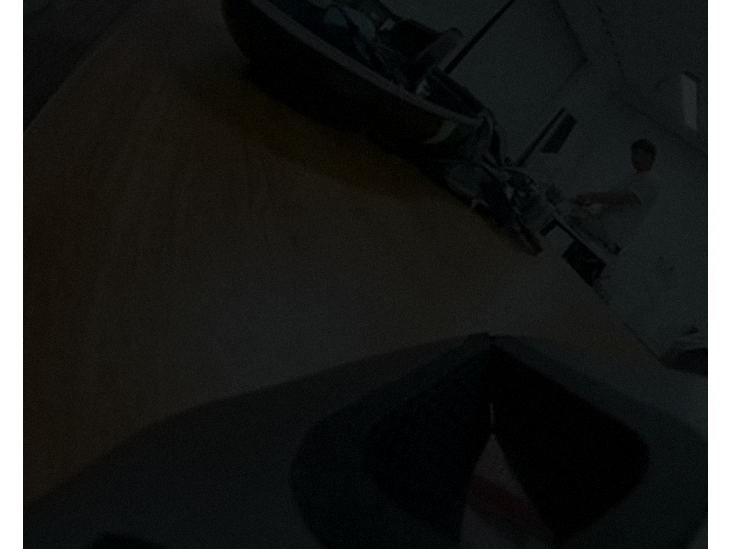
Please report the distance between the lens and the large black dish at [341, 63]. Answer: About 13.0 inches.
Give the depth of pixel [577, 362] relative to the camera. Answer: Somewhere near 3.4 inches.
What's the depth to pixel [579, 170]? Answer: The camera is 151.7 inches from pixel [579, 170].
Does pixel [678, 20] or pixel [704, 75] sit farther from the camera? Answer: Pixel [704, 75] is further away.
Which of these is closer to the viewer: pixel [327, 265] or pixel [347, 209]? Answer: Pixel [327, 265] is nearer.
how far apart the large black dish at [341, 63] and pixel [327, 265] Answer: Close to 8.5 inches.
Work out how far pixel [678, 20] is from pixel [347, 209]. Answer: Best guess: 147.3 inches.
